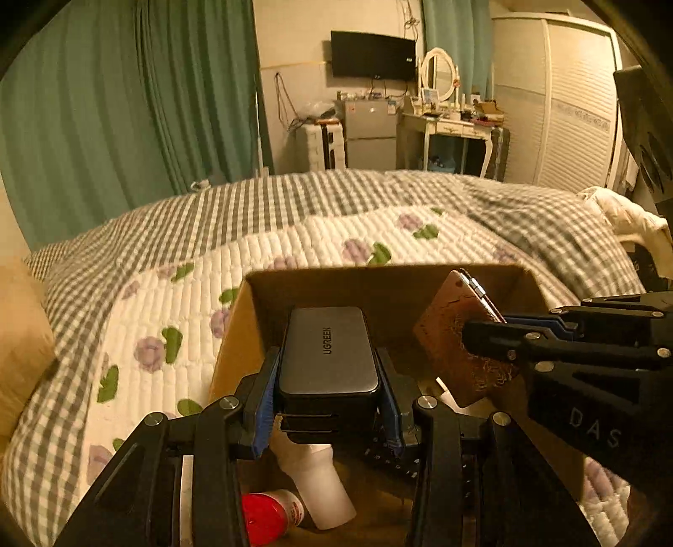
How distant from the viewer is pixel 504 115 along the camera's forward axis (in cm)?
162.5

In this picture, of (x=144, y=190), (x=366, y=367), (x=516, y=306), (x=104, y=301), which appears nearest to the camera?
(x=366, y=367)

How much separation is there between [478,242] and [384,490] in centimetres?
32.4

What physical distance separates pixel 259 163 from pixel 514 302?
7.066ft

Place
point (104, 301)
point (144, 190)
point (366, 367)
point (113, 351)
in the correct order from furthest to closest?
point (144, 190) → point (104, 301) → point (113, 351) → point (366, 367)

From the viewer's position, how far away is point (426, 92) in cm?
162.4

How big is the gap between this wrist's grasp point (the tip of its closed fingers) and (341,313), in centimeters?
2.3

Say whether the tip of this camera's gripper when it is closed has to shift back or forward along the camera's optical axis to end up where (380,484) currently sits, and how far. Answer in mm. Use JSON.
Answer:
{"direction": "forward", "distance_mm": 25}

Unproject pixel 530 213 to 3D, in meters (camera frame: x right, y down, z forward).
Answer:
(0.300, -0.109, 0.282)

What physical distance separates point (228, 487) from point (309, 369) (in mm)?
60

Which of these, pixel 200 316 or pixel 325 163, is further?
pixel 325 163

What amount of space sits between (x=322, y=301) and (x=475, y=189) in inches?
18.84

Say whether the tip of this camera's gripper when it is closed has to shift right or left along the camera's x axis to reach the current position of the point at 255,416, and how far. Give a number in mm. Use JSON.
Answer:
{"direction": "left", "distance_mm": 22}

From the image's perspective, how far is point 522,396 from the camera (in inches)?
5.81

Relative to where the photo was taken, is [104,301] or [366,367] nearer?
[366,367]

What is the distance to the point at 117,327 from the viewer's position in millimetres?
241

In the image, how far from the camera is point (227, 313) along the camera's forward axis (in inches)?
11.21

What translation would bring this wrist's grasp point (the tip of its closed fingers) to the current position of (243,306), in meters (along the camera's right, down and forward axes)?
(-0.056, -0.022, 0.039)

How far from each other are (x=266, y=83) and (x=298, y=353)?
2.219m

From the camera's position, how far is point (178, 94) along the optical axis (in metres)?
1.399

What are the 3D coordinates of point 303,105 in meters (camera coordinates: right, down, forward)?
(-0.183, -1.458, 1.700)

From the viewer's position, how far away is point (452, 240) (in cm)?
33.8

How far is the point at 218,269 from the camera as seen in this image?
1.097 ft

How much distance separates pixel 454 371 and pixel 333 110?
1.893m

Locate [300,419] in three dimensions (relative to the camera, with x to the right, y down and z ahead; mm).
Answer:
(-10, 53, 94)

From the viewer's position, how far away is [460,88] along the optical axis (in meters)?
1.636

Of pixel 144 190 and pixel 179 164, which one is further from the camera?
pixel 179 164
